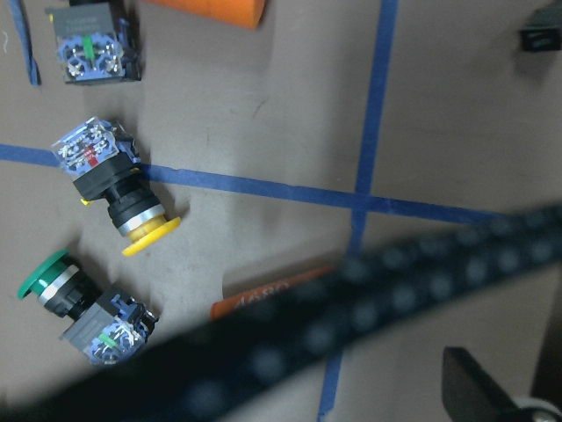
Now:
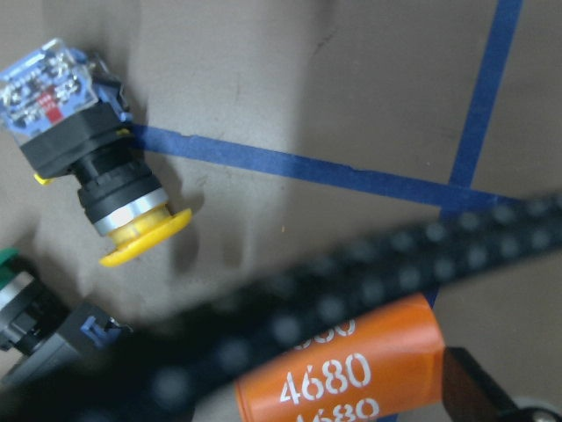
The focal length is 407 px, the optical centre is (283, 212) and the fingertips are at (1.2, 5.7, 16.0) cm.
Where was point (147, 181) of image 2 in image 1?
[150, 200]
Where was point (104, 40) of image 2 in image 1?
[121, 111]
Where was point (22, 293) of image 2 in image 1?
[72, 278]
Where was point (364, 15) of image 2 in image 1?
[286, 85]
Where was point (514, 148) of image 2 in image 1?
[395, 166]
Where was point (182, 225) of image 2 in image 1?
[173, 227]
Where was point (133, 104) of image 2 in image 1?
[141, 150]
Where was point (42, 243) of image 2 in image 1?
[84, 246]
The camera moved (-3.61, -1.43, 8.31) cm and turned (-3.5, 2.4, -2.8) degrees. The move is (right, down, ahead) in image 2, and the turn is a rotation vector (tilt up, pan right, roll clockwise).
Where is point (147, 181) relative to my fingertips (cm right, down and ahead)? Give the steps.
Same point in image 1: (150, 200)
Lens distortion: small
Corrected for the turn = (150, 200) rotated by (3.5, -2.4, 2.8) degrees = (132, 168)
Parallax in x = 132 - 147 = -15 px
Pixels from centre = 132 - 283 = -151 px
Depth = (focal length * move right - pixels from centre * move ahead) / parallax = (407 * (-3.61) - (-151) * 8.31) / (-15) = (-1469.27 - (-1254.81)) / (-15) = -214.46 / (-15) = 14.3 cm
Right of the camera = (x - centre x) * depth / focal length = (147 - 283) * 14.3 / 407 = -4.8 cm
Down from the camera = (y - centre y) * depth / focal length = (181 - 212) * 14.3 / 407 = -1.1 cm
From the fingertips = (right, down, depth) - fingertips = (-4.8, -1.1, 14.3) - (1.2, 5.7, 16.0) = (-6.0, -6.8, -1.7) cm
Between the fingers? no
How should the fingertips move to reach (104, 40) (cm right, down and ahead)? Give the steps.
Same point in image 1: (121, 111)
Lens distortion: small
Corrected for the turn = (121, 111) rotated by (3.5, -2.4, 2.8) degrees = (104, 74)
Parallax in y = 74 - 40 = 34 px
Pixels from centre = 74 - 212 = -138 px
Depth = (focal length * move down - pixels from centre * move ahead) / parallax = (407 * (-1.43) - (-138) * 8.31) / 34 = (-582.01 - (-1146.78)) / 34 = 564.77 / 34 = 16.6 cm
Right of the camera = (x - centre x) * depth / focal length = (104 - 283) * 16.6 / 407 = -7.3 cm
Down from the camera = (y - centre y) * depth / focal length = (40 - 212) * 16.6 / 407 = -7.0 cm
From the fingertips = (right, down, depth) - fingertips = (-7.3, -7.0, 16.6) - (1.2, 5.7, 16.0) = (-8.5, -12.7, 0.6) cm
Between the fingers? no
